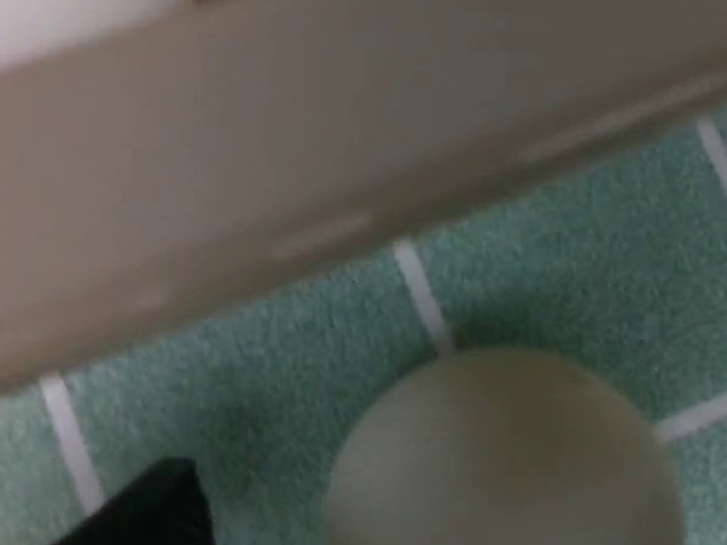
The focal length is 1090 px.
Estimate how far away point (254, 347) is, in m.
0.146
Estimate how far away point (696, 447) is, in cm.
15.2
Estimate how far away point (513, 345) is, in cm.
15.1
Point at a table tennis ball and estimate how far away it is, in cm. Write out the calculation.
Location: (502, 509)
Opposite edges: (324, 519), (682, 519)
Apparent size = 682 - 324 = 358 px
Physical size ≈ 4.1 cm
Depth = focal length · physical size / apparent size = 1090 · 4.1 / 358 = 12.5 cm
